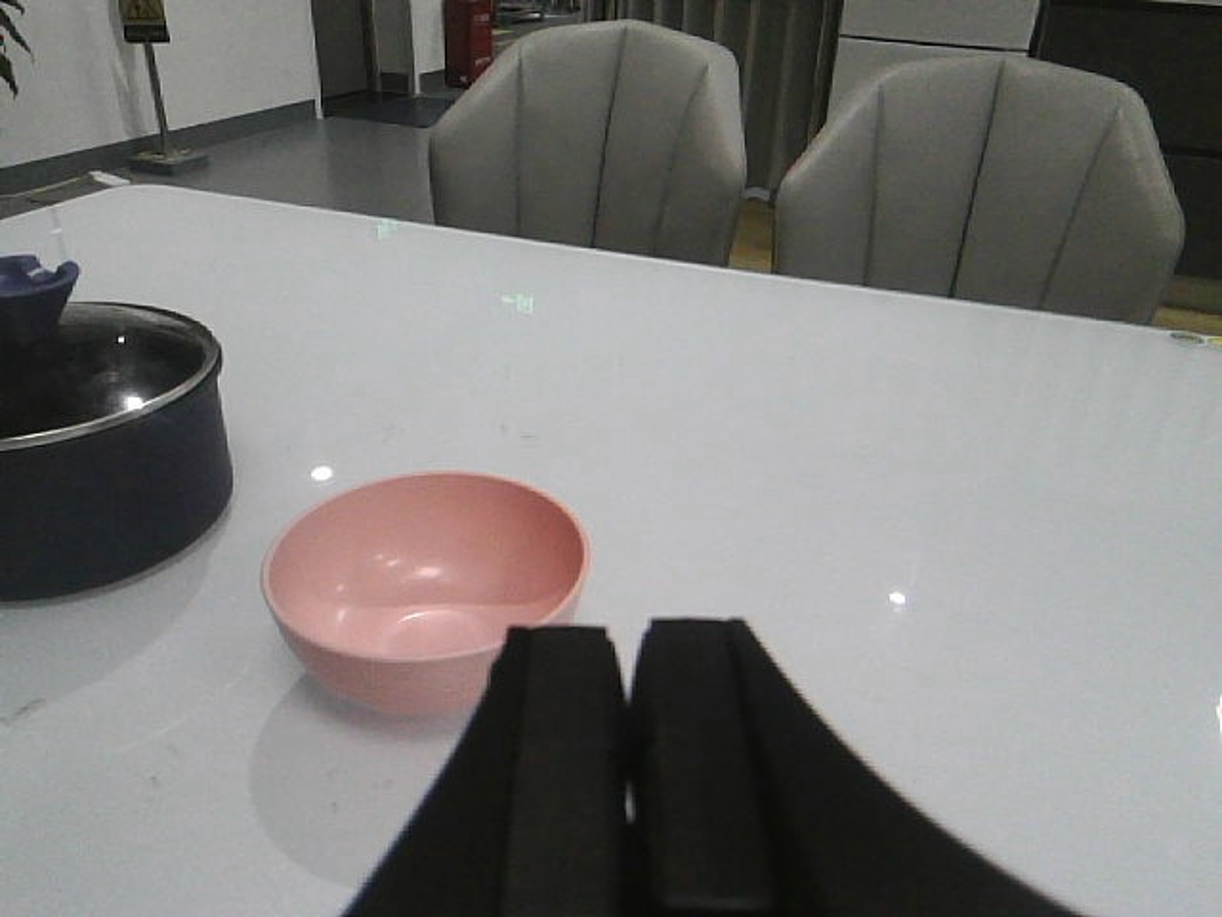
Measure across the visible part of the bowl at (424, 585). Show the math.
Physical span ≈ 13.1 cm
Edges: (312, 675), (529, 486)
Apparent span = √((529 - 312)² + (675 - 486)²) = 288 px
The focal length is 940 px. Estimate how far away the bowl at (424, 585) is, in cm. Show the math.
Distance from the camera = focal length × physical span / apparent span = 940 × 13.1 / 288 = 42.8 cm
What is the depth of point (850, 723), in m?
0.401
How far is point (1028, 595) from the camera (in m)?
0.483
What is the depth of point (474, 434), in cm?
61.1
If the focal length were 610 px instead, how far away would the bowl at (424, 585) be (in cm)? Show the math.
Distance from the camera = focal length × physical span / apparent span = 610 × 13.1 / 288 = 27.7 cm
